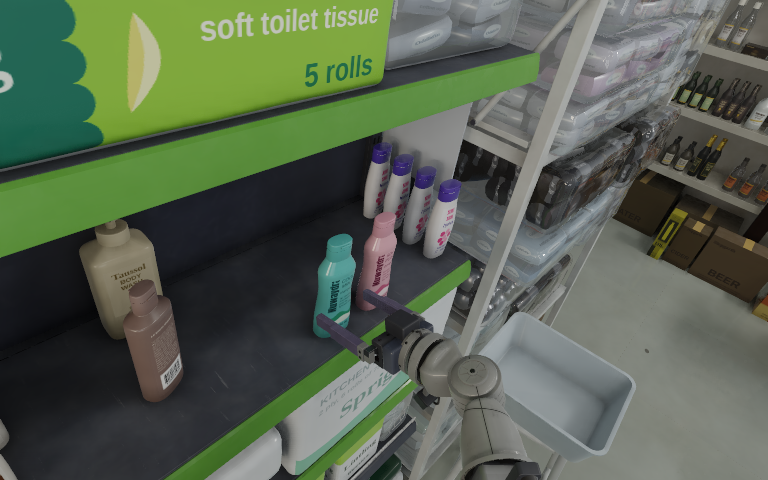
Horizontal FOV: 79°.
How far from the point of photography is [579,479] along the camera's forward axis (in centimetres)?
190.8

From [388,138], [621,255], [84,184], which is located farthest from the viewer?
[621,255]

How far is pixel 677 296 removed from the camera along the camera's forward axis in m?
2.971

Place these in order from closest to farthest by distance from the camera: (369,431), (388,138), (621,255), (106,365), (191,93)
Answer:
(191,93) → (106,365) → (388,138) → (369,431) → (621,255)

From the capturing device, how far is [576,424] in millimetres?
1289

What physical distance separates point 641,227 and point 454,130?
315.6cm

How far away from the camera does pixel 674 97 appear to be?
3.104m

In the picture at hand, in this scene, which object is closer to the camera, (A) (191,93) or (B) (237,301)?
(A) (191,93)

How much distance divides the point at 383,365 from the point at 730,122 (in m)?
3.307

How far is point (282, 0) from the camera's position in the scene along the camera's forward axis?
14.60 inches

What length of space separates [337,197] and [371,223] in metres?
0.105

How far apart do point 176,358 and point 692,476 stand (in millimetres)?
2256

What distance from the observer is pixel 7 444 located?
1.880ft

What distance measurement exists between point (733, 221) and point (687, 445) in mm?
1875

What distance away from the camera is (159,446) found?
1.959 feet

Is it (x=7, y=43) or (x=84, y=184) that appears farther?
(x=84, y=184)

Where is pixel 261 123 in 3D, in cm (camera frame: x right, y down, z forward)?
(-10.5, -10.0, 40.0)

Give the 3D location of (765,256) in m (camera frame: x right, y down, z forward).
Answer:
(2.346, 0.101, 2.874)

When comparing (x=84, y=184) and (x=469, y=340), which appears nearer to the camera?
(x=84, y=184)

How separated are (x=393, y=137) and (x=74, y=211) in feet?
2.615

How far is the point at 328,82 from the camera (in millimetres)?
451

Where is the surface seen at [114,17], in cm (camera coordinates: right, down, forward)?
(-16.8, -13.8, 29.1)

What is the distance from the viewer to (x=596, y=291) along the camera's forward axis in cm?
289.4
